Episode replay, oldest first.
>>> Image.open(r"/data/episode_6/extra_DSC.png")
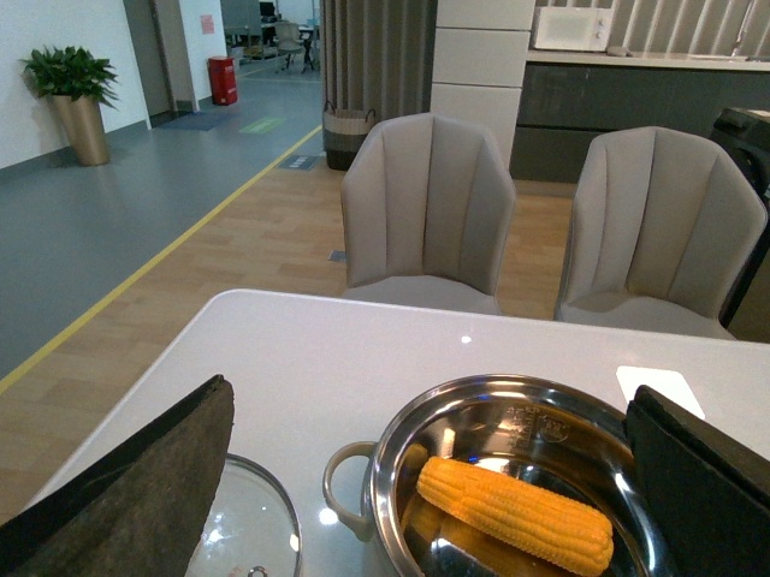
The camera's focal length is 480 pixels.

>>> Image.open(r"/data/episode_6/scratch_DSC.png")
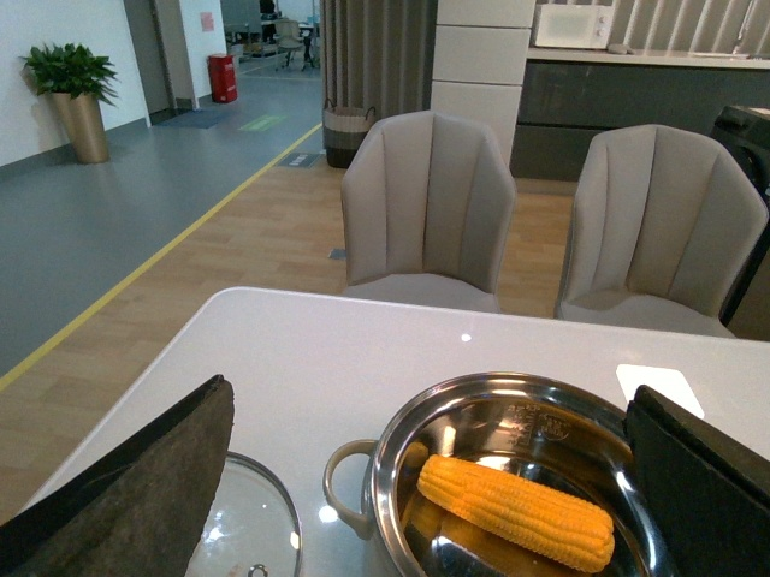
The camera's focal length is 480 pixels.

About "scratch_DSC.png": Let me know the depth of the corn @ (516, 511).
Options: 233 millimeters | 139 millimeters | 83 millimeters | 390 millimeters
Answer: 390 millimeters
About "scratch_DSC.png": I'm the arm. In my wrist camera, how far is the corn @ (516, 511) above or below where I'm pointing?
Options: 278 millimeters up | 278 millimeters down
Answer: 278 millimeters down
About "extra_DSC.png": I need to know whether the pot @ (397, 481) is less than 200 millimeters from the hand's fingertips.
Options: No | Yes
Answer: No
